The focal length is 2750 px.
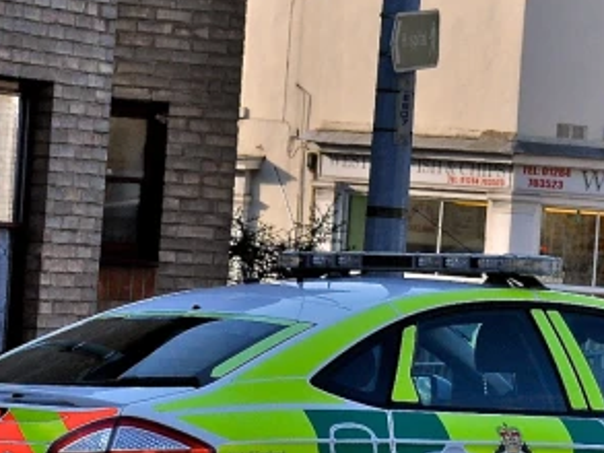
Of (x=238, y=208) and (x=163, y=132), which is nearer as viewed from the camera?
(x=163, y=132)

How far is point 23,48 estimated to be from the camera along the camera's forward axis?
17.9 m

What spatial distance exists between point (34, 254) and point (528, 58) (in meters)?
17.2

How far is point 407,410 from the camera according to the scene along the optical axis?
9.75 m

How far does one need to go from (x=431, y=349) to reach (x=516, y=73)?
25.0 m

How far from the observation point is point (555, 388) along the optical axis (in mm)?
10272

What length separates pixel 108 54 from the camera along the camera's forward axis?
61.1 feet

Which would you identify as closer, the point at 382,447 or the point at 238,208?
the point at 382,447

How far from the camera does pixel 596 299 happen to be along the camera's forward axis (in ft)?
35.3

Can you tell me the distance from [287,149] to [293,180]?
44 centimetres

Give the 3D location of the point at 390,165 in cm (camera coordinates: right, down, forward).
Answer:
(49, -34, 1536)

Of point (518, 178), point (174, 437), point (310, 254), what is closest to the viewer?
point (174, 437)

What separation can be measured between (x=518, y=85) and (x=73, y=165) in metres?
17.0

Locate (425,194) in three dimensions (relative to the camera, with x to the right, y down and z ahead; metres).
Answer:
(1.60, -0.41, 35.61)

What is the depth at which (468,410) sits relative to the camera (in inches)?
391

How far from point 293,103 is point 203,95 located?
16.6 metres

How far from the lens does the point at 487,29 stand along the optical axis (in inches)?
1377

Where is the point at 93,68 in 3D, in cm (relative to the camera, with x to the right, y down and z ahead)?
(-139, -105, 1850)

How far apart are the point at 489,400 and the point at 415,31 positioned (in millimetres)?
5350

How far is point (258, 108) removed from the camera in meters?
37.3

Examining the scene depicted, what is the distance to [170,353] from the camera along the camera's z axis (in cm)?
977

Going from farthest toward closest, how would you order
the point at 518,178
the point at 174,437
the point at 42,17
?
the point at 518,178 → the point at 42,17 → the point at 174,437

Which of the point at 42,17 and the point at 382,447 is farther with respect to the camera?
the point at 42,17
